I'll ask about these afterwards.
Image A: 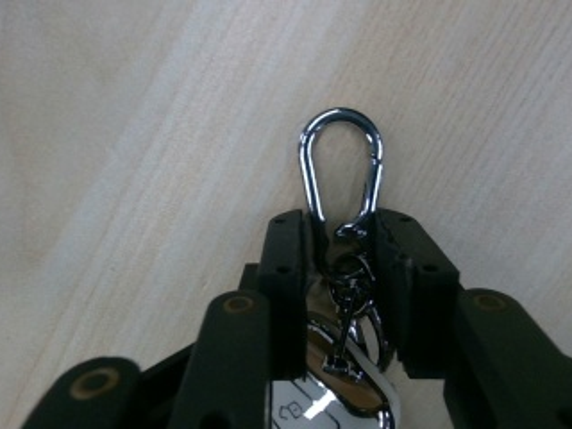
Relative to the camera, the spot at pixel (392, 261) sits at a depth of 77 millimetres.
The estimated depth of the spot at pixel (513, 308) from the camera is 63 millimetres.
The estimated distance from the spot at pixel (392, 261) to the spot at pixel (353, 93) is 48 millimetres.
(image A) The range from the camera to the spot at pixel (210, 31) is 100 millimetres.
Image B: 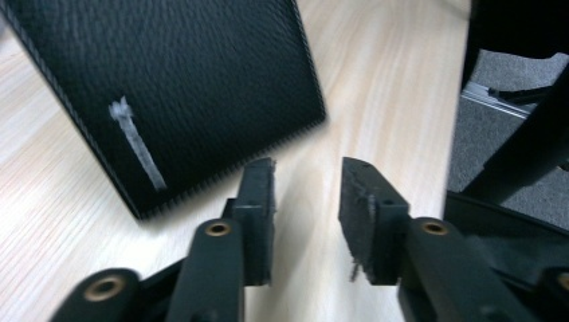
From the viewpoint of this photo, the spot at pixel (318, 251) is 128 millimetres away.
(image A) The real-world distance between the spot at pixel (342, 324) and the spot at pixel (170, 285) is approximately 54 millimetres.
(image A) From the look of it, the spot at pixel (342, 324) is 87 millimetres from the camera.
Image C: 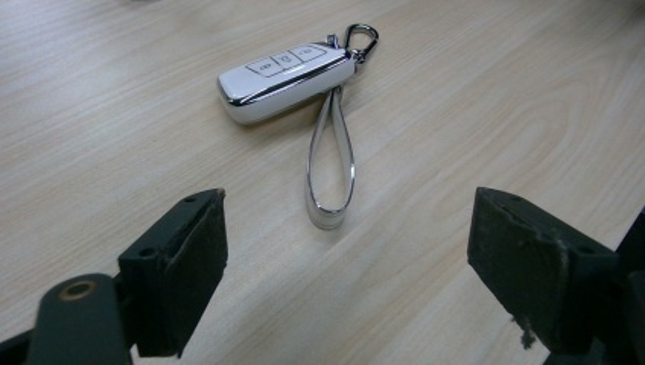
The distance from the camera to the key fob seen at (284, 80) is 156 millimetres.
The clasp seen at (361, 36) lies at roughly 219 millimetres from the camera.
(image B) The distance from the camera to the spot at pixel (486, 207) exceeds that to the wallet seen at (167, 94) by 193 millimetres.
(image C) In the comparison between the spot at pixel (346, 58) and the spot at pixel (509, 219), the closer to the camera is the spot at pixel (509, 219).
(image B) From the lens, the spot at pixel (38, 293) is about 107 millimetres away.
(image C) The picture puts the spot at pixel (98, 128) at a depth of 163 millimetres.
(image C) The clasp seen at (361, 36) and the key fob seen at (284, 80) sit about 91 millimetres from each other.
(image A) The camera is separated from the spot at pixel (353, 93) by 101 millimetres.
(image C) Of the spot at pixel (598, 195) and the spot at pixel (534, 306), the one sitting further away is the spot at pixel (598, 195).
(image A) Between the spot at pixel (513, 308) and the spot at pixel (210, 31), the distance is 93 millimetres.
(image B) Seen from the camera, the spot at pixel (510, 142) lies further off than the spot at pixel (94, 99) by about 220 millimetres.
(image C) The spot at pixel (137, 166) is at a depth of 153 millimetres.
